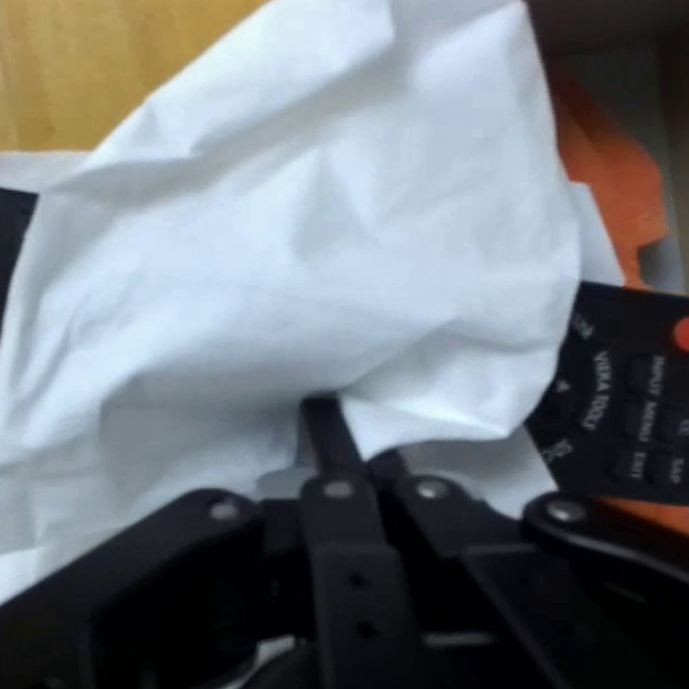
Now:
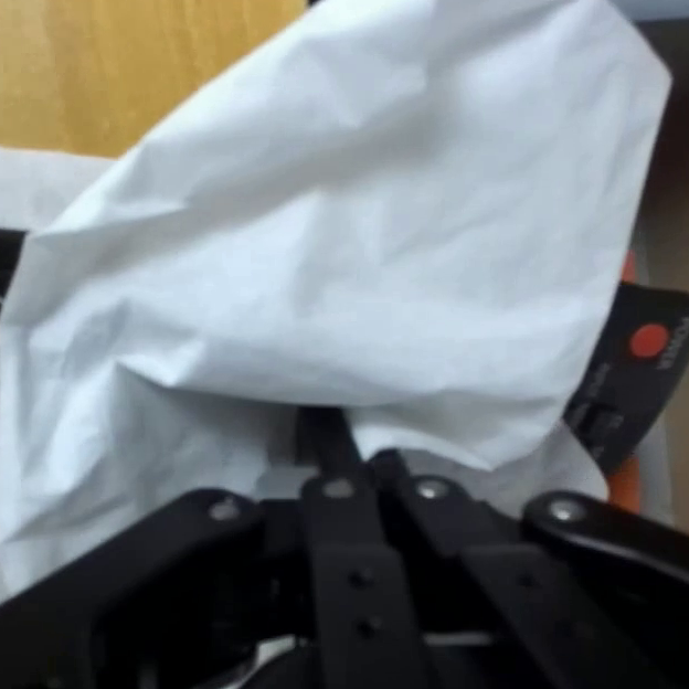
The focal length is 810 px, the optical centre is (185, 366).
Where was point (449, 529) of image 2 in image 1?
on the gripper
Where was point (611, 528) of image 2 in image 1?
on the gripper
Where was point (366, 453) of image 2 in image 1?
moved
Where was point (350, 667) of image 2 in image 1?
on the gripper
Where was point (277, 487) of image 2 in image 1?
moved
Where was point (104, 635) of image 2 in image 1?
on the gripper
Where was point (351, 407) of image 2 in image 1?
moved
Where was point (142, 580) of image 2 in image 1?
on the gripper
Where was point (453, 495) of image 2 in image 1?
on the gripper
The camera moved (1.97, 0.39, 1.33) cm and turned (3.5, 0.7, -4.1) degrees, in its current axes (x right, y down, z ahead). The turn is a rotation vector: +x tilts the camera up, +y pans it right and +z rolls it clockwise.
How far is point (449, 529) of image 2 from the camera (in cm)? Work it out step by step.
Match in image 1: it moves with the camera, so can't triangulate
Estimated depth ≈ 11.5 cm
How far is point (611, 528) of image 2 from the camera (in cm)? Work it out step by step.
Match in image 1: it moves with the camera, so can't triangulate
Estimated depth ≈ 11.5 cm
